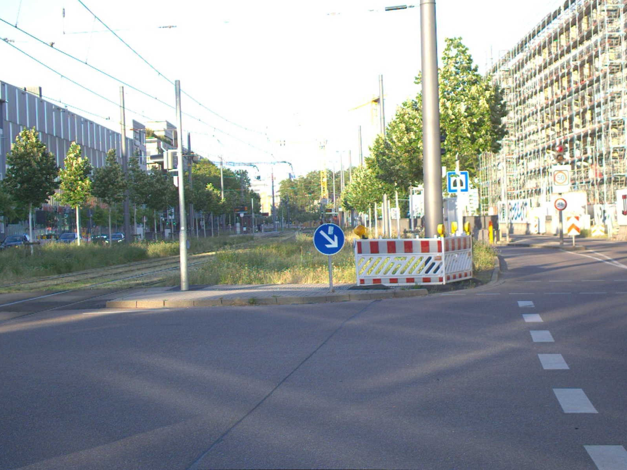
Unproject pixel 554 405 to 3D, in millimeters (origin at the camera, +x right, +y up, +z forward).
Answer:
(1939, -1364, 10840)

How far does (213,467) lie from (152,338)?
9.26m

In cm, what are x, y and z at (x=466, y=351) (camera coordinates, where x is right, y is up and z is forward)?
(175, -132, 1537)

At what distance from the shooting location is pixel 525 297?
25111 millimetres

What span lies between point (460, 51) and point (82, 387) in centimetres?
2227

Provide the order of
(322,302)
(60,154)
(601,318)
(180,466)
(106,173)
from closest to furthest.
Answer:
(180,466)
(601,318)
(322,302)
(60,154)
(106,173)

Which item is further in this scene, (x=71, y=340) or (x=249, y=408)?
(x=71, y=340)

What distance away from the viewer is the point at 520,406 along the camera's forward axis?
10.9m

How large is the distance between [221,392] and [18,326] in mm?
8940

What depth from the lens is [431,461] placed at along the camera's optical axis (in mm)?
8485

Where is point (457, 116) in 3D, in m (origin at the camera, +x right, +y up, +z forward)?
(3.43, 2.82, 32.09)

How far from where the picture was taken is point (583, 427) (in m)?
9.66

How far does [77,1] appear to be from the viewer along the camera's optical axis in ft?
96.9

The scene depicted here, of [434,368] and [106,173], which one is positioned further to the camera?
[106,173]

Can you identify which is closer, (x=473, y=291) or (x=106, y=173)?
(x=473, y=291)

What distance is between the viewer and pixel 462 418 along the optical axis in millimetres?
10145

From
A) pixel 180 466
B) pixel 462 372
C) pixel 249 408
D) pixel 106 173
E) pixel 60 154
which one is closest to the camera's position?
pixel 180 466

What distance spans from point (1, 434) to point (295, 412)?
2.31 meters

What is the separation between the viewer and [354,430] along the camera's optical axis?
9658 mm

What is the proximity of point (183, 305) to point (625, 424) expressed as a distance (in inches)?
570

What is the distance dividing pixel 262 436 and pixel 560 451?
2.11 metres

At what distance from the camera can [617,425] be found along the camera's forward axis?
9778 mm

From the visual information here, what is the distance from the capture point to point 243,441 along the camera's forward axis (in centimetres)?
928
